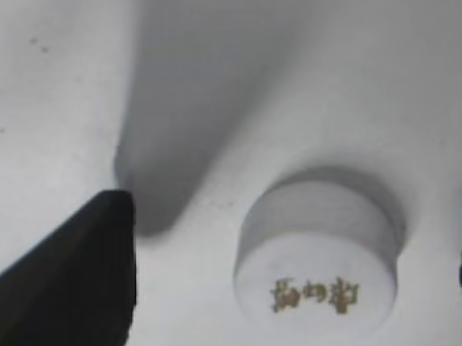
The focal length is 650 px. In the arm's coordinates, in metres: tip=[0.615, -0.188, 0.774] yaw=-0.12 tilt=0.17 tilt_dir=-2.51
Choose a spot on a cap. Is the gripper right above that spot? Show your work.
Cap: at (318, 258)
Spot straight below the gripper: (303, 237)
Error right in the image ~ 0.004 m
Error up in the image ~ 0.003 m
Image right, in the arm's axes = (cos(yaw), sin(yaw)) = (cos(-0.12), sin(-0.12)) = (0.993, -0.120)
Image up, in the arm's axes = (-sin(yaw), cos(yaw)) = (0.120, 0.993)
Move = error right * image right + error up * image up = 0.004 * (0.993, -0.120) + 0.003 * (0.120, 0.993) = (0.004, 0.002) m
Goal = tip + move = (0.615, -0.188) + (0.004, 0.002) = (0.619, -0.186) m
Distance to move = sqrt(0.004**2 + 0.002**2) = 0.004 m
Lined up (within 0.02 m)? 0.004 < 0.02, so yes
